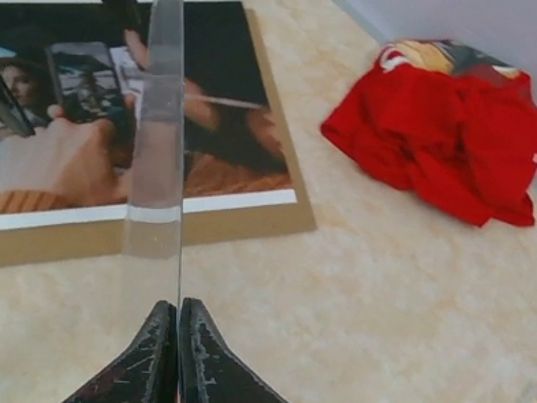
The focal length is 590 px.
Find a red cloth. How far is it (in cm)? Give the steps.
Location: (443, 133)
Edge pixels: (429, 202), (439, 73)
Size in pixels = √((439 − 429)² + (202 − 73)²) = 129 px
Physical size ≈ 14.3 cm
Depth = focal length × physical size ÷ size in pixels = 590 × 14.3 ÷ 129 = 65.4 cm
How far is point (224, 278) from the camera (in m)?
0.60
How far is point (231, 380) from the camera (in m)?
0.09
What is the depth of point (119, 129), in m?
0.64
